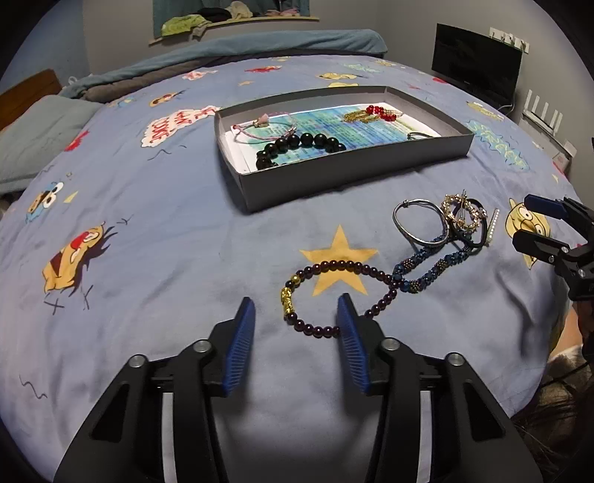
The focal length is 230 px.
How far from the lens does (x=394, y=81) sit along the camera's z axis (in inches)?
19.31

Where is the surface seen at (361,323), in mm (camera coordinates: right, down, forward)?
(28, 34, 93)

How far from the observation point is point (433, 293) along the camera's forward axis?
0.135 metres

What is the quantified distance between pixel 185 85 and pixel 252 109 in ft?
1.725

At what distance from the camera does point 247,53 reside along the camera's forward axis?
0.802 metres

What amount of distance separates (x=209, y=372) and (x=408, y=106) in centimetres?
40.9

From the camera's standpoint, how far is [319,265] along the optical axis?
14.4cm

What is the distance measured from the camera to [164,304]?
0.400 ft

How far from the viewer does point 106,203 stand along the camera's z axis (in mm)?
200

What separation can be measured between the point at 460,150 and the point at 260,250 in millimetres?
267

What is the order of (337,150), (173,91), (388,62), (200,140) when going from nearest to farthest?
(337,150), (200,140), (173,91), (388,62)

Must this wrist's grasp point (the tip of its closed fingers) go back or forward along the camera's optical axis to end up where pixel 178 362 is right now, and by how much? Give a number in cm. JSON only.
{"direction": "back", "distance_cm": 6.5}

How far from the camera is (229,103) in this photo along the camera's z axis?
35.8cm

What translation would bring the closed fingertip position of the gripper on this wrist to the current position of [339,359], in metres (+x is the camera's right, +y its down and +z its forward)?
(0.024, 0.028, -0.017)

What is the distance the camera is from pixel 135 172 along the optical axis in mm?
231

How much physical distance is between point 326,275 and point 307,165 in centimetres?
8.0

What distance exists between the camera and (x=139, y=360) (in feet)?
0.205

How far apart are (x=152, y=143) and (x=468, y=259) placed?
1.379 ft

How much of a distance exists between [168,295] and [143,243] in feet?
0.201

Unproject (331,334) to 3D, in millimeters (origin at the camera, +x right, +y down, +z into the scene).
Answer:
(20, 50, 121)

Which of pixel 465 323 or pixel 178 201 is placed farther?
pixel 178 201

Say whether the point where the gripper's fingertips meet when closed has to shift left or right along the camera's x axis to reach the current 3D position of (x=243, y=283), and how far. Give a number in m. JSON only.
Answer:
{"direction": "left", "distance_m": 0.032}

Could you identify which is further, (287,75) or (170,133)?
(287,75)

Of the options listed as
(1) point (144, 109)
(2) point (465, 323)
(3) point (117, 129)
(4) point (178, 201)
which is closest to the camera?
(2) point (465, 323)

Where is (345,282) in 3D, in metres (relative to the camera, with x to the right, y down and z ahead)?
(0.030, 0.023, 0.140)

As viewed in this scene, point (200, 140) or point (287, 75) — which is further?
point (287, 75)

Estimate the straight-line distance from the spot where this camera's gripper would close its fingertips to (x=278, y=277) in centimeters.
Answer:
2.0
